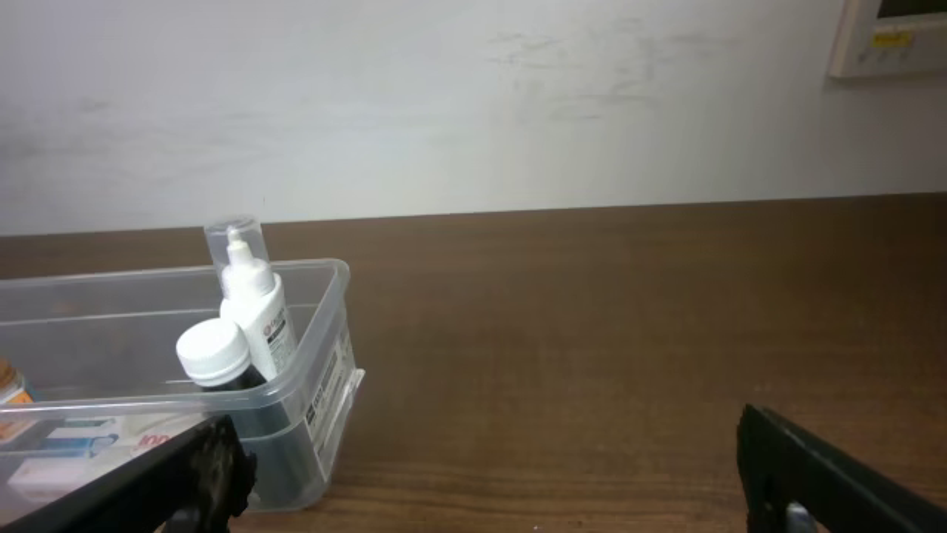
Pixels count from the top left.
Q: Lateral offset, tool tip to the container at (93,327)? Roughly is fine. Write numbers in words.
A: twenty-eight centimetres left
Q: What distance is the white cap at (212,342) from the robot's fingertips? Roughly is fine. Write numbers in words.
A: nineteen centimetres
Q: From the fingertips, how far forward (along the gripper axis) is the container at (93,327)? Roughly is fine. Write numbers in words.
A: twenty-three centimetres
